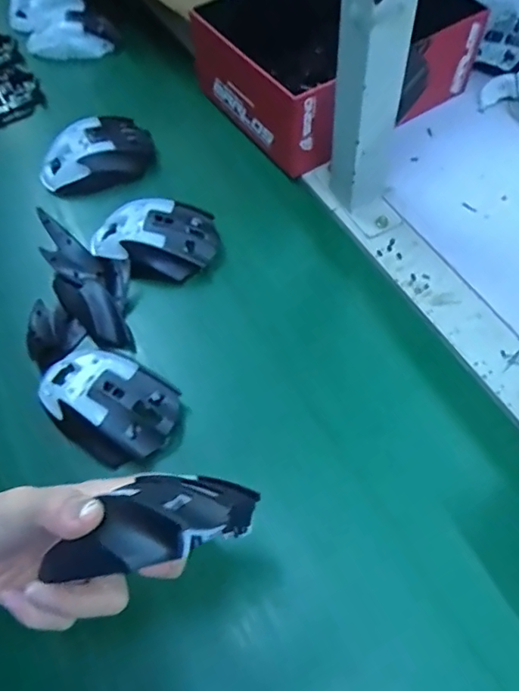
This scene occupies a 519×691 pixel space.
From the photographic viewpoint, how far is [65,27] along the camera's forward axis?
0.649 m

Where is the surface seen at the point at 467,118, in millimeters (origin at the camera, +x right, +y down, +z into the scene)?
(223, -243, 560)

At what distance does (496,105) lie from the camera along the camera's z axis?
559 mm

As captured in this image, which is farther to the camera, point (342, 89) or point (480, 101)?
point (480, 101)

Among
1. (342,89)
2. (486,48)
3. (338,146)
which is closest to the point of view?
(342,89)

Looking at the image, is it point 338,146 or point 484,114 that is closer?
point 338,146

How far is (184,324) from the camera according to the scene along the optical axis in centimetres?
55.3

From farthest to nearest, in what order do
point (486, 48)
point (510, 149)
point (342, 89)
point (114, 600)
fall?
point (486, 48), point (510, 149), point (342, 89), point (114, 600)

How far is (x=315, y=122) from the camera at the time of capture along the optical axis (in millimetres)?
480

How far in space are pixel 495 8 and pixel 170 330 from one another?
0.468 metres

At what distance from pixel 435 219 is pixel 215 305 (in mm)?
245

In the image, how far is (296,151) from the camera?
1.647 feet

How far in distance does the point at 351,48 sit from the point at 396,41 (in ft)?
0.101

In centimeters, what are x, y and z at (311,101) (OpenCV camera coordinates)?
(4.5, -21.3, 45.7)

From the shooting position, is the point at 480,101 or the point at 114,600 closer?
the point at 114,600

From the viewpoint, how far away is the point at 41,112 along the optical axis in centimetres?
65.8

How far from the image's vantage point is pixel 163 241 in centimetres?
45.6

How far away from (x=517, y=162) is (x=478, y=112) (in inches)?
3.19

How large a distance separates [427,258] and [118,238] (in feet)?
0.903

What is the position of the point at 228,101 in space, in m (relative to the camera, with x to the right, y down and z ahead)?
(-0.032, -0.258, 0.555)

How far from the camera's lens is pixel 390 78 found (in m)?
0.388

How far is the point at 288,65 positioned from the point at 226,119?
0.090 metres

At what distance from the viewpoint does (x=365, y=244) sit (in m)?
0.479
